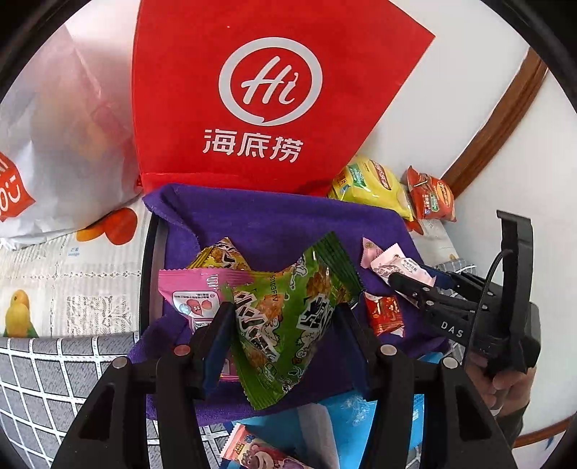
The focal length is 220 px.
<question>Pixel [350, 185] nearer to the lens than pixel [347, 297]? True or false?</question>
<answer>False</answer>
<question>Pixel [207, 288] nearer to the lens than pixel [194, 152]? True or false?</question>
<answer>True</answer>
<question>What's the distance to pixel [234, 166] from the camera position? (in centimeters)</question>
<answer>21.3 cm</answer>
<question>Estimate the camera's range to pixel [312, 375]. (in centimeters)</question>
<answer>17.9 cm</answer>
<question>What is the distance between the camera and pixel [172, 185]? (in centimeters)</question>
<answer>20.0 cm</answer>
